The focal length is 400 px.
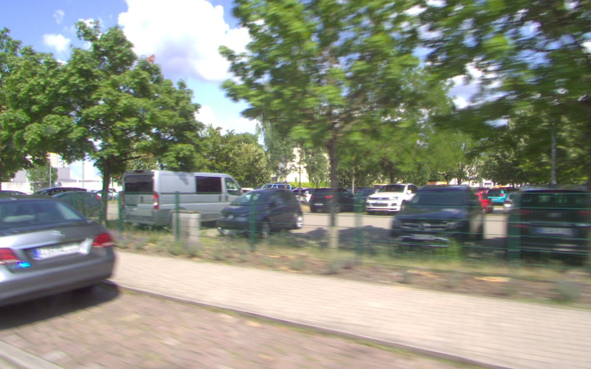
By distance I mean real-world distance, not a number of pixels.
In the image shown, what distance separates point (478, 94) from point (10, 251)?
9.35m

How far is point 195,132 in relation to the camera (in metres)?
15.0

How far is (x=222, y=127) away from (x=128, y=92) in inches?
897

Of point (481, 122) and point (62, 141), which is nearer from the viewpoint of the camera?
point (481, 122)

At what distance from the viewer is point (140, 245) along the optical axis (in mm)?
9270

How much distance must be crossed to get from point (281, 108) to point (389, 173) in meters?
22.6

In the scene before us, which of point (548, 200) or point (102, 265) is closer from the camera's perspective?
point (102, 265)

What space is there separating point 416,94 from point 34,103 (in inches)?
478

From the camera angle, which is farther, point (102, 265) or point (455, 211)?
point (455, 211)

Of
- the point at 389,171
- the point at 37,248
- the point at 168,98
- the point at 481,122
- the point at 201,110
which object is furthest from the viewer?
the point at 389,171

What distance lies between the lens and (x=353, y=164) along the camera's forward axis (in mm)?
23177

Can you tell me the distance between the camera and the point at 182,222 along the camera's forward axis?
434 inches

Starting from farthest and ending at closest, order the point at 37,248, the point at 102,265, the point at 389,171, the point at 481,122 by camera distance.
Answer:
the point at 389,171, the point at 481,122, the point at 102,265, the point at 37,248

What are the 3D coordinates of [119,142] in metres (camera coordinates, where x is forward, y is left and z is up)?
(13.37, 5.77, 1.31)

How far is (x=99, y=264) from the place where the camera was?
5.22 meters

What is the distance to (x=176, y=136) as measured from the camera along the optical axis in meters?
15.8

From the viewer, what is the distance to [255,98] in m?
8.13

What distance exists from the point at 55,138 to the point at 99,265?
10015mm

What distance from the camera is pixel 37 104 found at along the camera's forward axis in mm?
12926

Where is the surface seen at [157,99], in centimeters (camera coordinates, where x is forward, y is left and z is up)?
(1427, 483, 288)

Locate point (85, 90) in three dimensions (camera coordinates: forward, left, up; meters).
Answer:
(12.82, 6.60, 2.83)

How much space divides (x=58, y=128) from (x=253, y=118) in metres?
6.97

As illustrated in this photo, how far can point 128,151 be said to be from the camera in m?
15.3
